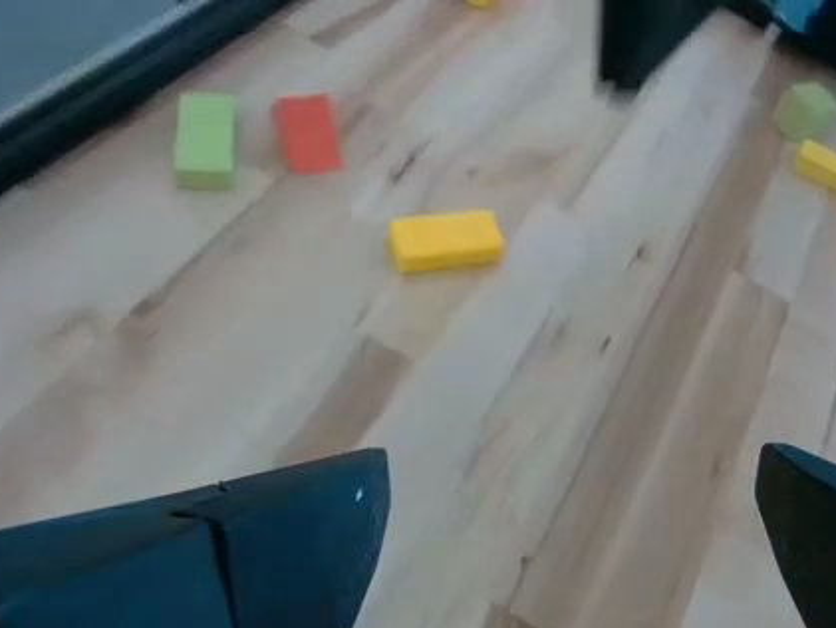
Is the green block near column 207, row 110 most distant from the left or right edge of the photo?

right

Is the claim 'the green block near column 207, row 110 is not on the left side of the photo' correct?

no

